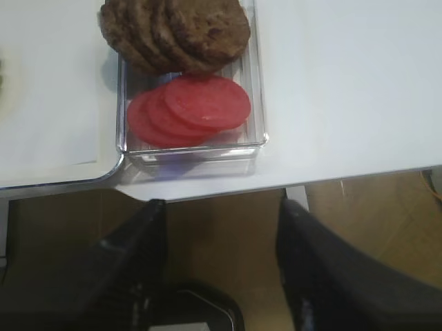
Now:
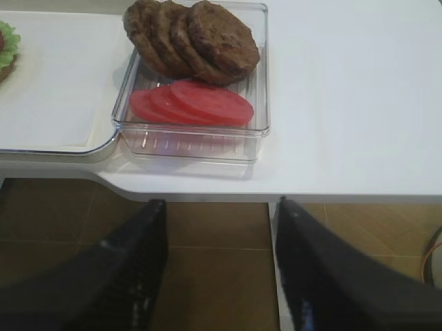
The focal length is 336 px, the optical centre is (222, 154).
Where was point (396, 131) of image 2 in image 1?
[394, 99]
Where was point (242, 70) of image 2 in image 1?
[234, 57]
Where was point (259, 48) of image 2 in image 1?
[248, 16]
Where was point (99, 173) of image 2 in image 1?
[116, 187]
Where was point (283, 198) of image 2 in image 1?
[285, 186]
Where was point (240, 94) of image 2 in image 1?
[234, 78]
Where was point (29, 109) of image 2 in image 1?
[31, 126]
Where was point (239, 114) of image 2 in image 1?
[236, 116]
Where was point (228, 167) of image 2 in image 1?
[232, 164]
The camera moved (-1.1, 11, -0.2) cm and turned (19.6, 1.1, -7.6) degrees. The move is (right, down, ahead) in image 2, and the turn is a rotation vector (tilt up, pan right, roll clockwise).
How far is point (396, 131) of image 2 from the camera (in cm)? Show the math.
Same point in image 1: (394, 99)
Lens distortion: small
Without the rotation = (394, 99) rotated by (-19.6, -1.1, 7.6) degrees = (386, 238)
Shift in y = 238 - 131 = 107 px
Pixels from centre = 238 - 154 = 84 px
Depth = (focal length * move down - pixels from centre * move ahead) / shift = (336 * 11 - 84 * (-0.2)) / 107 = (3696 - (-16.8)) / 107 = 3712.8 / 107 = 34.7 cm
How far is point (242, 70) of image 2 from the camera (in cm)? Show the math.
Same point in image 1: (234, 57)
Lens distortion: small
Without the rotation = (234, 57) rotated by (-19.6, -1.1, 7.6) degrees = (232, 176)
Shift in y = 176 - 70 = 106 px
Pixels from centre = 176 - 154 = 22 px
Depth = (focal length * move down - pixels from centre * move ahead) / shift = (336 * 11 - 22 * (-0.2)) / 106 = (3696 - (-4.4)) / 106 = 3700.4 / 106 = 34.9 cm
